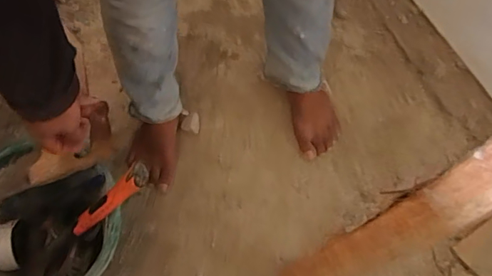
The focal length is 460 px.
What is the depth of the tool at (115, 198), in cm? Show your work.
Edge pixels: (75, 235), (145, 166)
Actual span across the line of sight ≈ 14.6 cm
Span in the image = √((145 − 75)² + (235 − 166)²) = 98 px
Distance = focal length × actual span ÷ span in the image = 460 × 14.6 ÷ 98 = 68.5 cm
